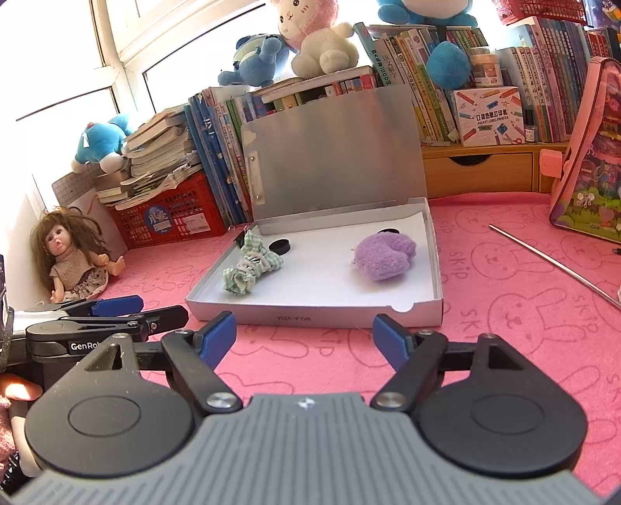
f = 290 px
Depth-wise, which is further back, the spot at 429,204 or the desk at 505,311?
spot at 429,204
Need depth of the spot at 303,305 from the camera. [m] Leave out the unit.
0.275
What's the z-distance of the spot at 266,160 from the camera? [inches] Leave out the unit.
19.8
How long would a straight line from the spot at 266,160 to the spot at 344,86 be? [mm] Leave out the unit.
192
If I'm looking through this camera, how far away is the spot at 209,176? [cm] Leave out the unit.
54.8
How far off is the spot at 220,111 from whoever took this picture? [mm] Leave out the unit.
487
